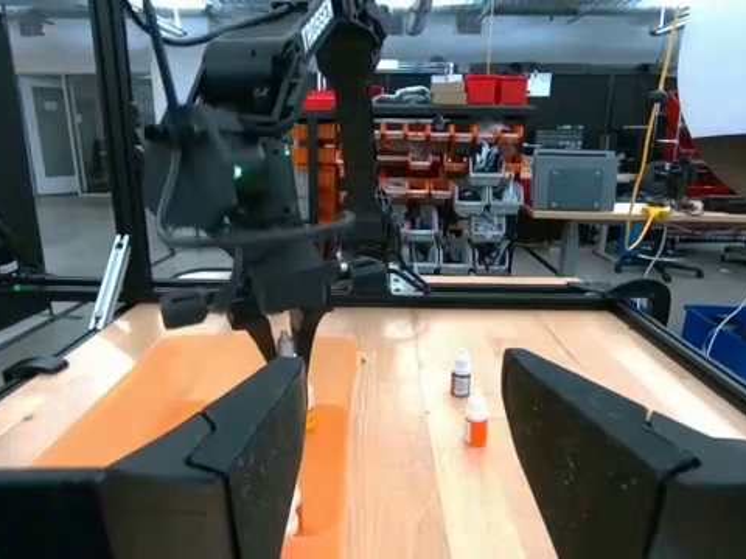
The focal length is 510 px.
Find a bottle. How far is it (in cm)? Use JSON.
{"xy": [477, 413], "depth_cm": 42.8}
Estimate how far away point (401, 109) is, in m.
2.26
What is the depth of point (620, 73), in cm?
426.4
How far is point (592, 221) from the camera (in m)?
2.18
